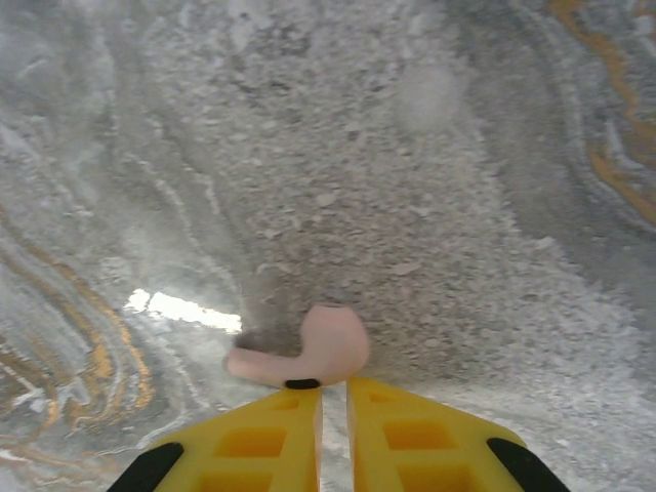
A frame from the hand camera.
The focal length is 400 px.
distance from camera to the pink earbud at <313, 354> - 0.09 m
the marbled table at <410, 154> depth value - 0.08 m
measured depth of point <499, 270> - 0.09 m
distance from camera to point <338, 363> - 0.09 m
